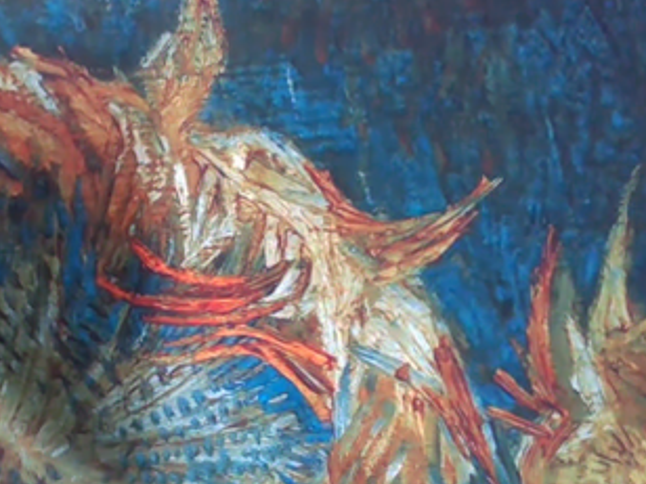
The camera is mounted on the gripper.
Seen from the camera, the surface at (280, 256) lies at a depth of 0.418 meters.
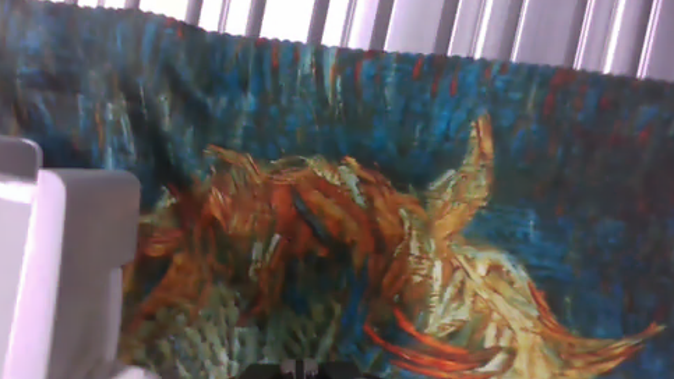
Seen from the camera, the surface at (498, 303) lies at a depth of 0.398 meters.
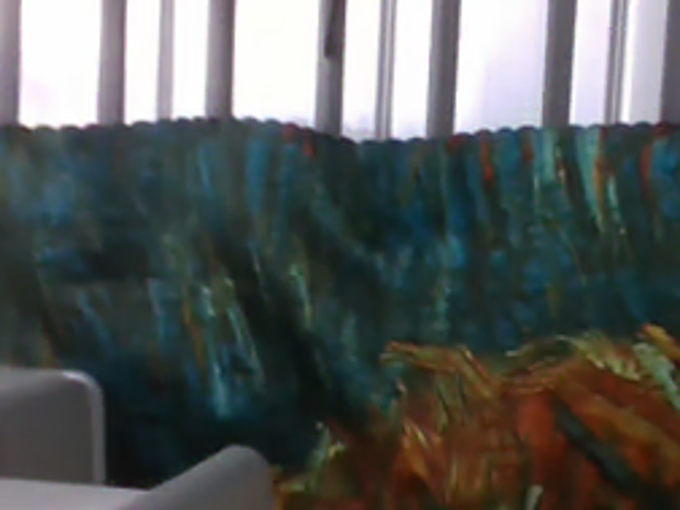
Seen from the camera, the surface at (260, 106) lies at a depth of 0.432 meters.
